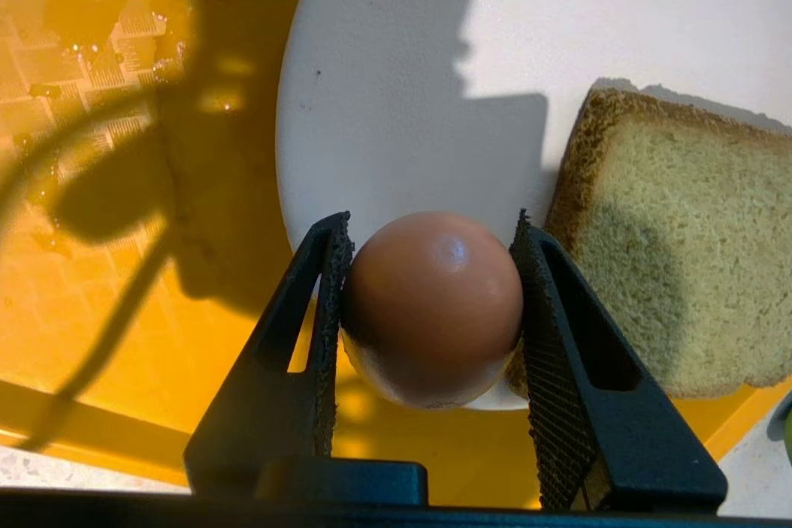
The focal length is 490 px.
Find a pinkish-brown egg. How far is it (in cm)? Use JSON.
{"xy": [433, 302], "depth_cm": 9.4}
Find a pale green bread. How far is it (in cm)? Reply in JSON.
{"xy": [699, 258], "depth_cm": 16.2}
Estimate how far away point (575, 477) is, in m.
0.07
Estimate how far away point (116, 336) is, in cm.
14.2
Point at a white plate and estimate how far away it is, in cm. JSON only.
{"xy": [390, 122], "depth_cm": 12.9}
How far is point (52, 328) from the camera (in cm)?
13.5
